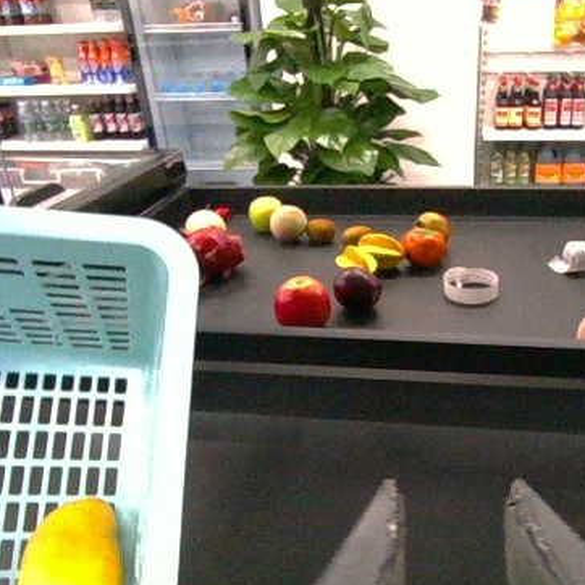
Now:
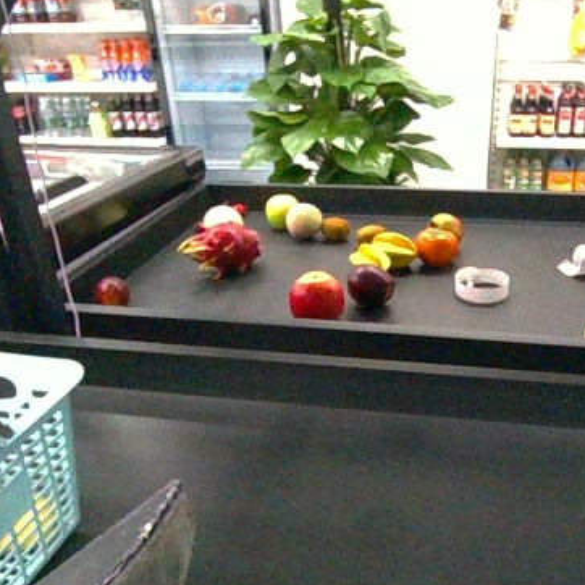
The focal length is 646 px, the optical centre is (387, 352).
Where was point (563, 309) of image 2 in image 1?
[554, 309]
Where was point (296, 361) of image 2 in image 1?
[281, 371]
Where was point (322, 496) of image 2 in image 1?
[311, 513]
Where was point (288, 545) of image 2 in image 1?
[277, 567]
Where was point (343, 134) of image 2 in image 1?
[327, 132]
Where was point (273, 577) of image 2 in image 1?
out of view
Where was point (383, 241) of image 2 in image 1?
[369, 243]
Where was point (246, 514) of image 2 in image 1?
[233, 535]
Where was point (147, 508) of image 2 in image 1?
on the gripper
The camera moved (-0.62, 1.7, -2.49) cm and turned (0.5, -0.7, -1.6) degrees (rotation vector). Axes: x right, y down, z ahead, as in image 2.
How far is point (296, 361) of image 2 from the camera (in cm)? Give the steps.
Same point in image 1: (281, 371)
Lens distortion: small
With the camera's turn undone = (281, 371) rotated by (-0.5, 0.7, 1.6) degrees = (288, 374)
Shift in y = 374 - 361 = 13 px
Pixels from centre = 374 - 352 = 22 px
Depth = (focal length * move down - pixels from centre * move ahead) / shift = (646 * 1.7 - 22 * (-2.49)) / 13 = (1098.2 - (-54.78)) / 13 = 1152.98 / 13 = 88.7 cm
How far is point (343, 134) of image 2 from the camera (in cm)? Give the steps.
Same point in image 1: (327, 132)
Lens distortion: small
With the camera's turn undone = (327, 132) rotated by (-0.5, 0.7, 1.6) degrees = (341, 137)
Shift in y = 137 - 134 = 3 px, too small to triangulate
Depth by eye ~ 226.8 cm
